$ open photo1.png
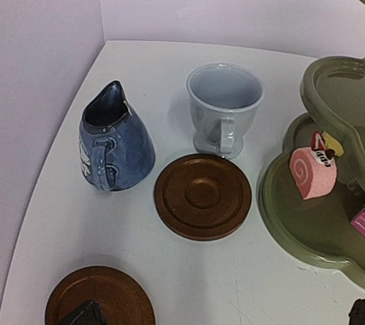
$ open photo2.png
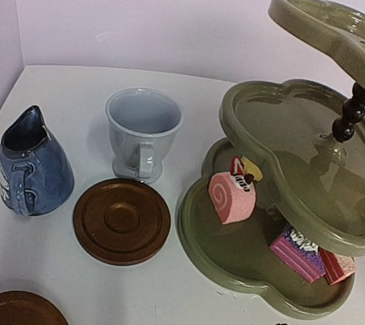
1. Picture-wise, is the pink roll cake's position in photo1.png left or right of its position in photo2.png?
right
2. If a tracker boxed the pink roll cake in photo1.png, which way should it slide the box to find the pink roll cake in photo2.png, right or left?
left
